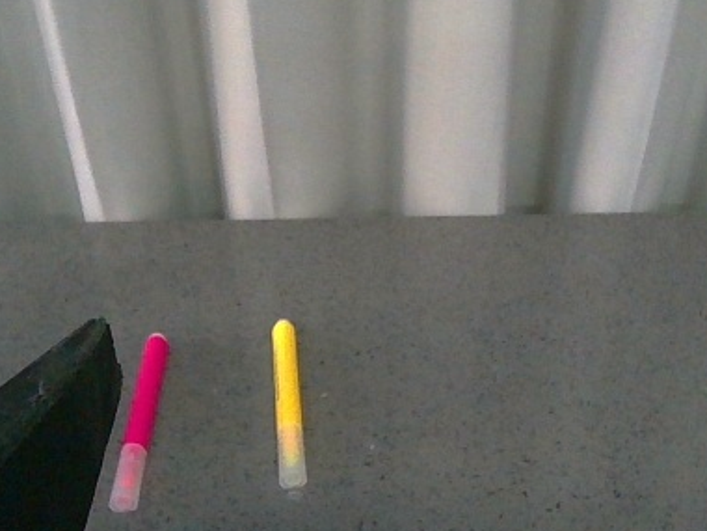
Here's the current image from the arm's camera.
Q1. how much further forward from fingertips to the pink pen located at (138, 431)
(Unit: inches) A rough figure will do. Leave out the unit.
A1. 9

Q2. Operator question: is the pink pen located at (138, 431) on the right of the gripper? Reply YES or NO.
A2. NO

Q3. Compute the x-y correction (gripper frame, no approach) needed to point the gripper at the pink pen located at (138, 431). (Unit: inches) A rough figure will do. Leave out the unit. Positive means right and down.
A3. -5, 11

